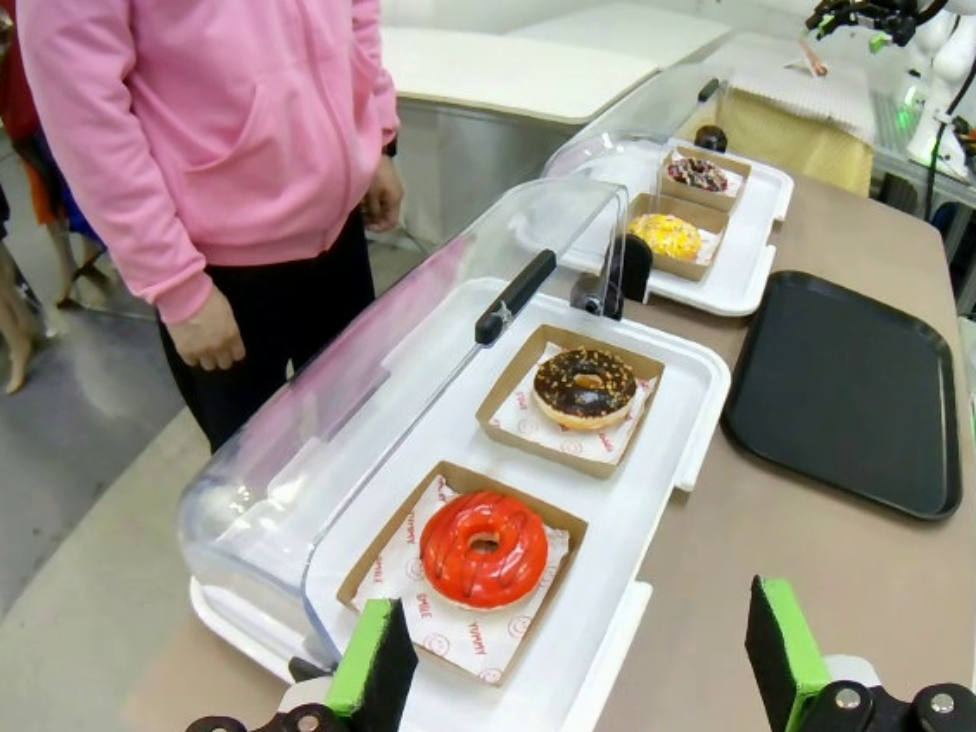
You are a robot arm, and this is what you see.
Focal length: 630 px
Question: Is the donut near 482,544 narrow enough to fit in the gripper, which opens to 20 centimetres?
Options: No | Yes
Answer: Yes

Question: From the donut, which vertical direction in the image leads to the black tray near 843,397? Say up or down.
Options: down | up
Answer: up

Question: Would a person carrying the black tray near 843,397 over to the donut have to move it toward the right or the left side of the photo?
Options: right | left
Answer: left

